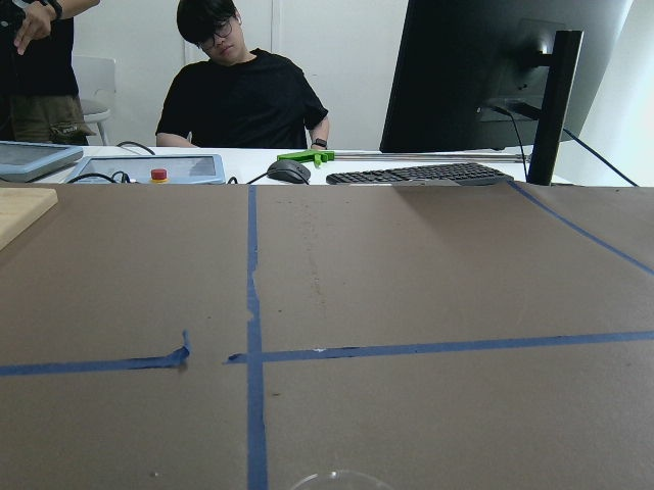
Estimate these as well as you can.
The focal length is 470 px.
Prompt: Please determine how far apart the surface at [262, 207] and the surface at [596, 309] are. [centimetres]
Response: about 38.1 centimetres

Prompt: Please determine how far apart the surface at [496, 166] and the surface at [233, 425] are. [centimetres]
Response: about 115.6 centimetres

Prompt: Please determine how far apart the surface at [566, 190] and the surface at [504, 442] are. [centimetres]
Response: about 58.5 centimetres

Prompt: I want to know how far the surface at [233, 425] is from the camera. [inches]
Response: about 10.4 inches

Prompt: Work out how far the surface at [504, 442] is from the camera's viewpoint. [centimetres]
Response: about 26.4 centimetres

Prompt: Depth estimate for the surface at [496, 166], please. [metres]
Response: about 1.261 metres

